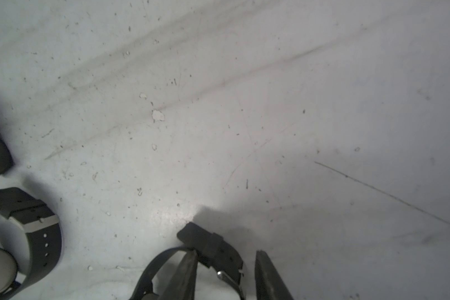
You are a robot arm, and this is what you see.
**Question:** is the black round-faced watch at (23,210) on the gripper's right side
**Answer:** no

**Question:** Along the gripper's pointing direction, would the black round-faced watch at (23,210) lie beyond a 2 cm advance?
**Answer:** yes

